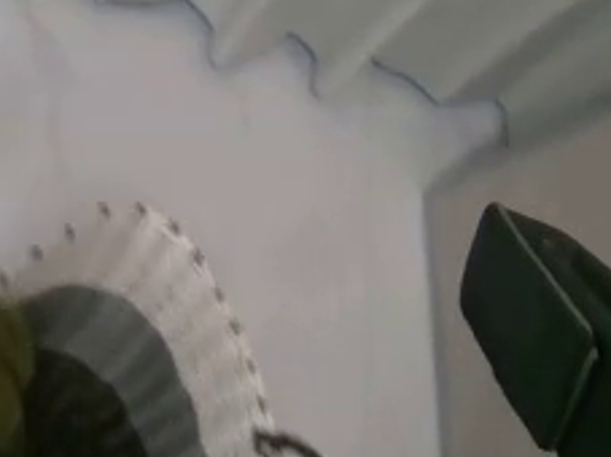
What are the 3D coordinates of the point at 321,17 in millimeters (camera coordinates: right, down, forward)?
(18, -330, 1416)

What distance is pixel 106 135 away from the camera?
1.30 meters

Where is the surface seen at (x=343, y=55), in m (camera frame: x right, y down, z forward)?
(0.051, -0.276, 1.447)

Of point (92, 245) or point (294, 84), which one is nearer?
point (92, 245)

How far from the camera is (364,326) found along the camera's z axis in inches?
55.69

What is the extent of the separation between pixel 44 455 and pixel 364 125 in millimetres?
792

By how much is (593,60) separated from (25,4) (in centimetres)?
88.1

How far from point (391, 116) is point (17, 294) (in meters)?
0.96

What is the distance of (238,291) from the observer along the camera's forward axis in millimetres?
1323

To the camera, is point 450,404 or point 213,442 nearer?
point 213,442

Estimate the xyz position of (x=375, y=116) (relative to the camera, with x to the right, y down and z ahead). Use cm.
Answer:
(10.9, -19.0, 156.5)

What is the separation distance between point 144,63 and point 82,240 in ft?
2.14

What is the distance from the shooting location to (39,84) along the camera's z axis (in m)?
1.27

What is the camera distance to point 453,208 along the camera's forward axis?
4.986 feet

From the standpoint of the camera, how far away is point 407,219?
1528 mm

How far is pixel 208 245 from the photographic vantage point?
1.32m

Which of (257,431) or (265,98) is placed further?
(265,98)

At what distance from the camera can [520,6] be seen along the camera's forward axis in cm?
138.9

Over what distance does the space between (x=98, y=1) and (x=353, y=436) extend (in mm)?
781

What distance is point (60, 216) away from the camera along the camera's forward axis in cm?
121.5

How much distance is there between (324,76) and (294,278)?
349 millimetres
